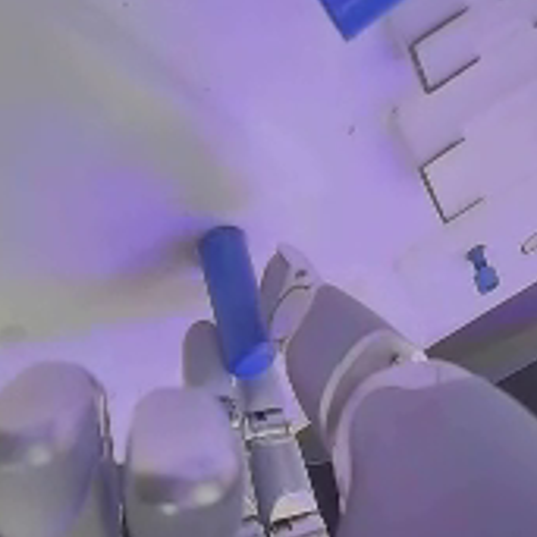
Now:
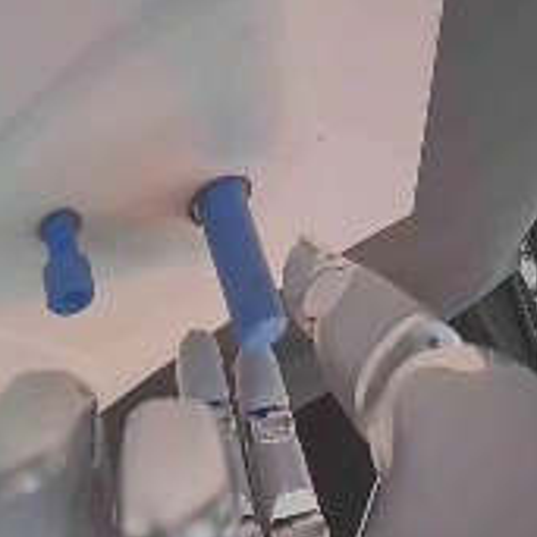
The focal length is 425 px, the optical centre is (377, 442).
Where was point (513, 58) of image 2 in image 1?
out of view
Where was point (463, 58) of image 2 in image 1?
out of view
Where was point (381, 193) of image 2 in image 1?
out of view
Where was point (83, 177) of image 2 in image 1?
[489, 225]
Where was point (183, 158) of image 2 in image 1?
[526, 217]
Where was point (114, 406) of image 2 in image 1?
hidden
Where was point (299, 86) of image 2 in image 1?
out of view
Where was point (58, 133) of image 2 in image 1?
[492, 208]
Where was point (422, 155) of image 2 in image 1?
out of view
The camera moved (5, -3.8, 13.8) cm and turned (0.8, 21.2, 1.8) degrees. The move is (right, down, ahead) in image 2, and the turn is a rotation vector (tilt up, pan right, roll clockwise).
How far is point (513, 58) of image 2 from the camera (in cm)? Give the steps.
In image 1: out of view, so can't triangulate
Depth by eye: about 13.9 cm
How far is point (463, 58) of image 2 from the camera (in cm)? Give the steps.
In image 1: out of view, so can't triangulate
Depth by eye: about 12.7 cm
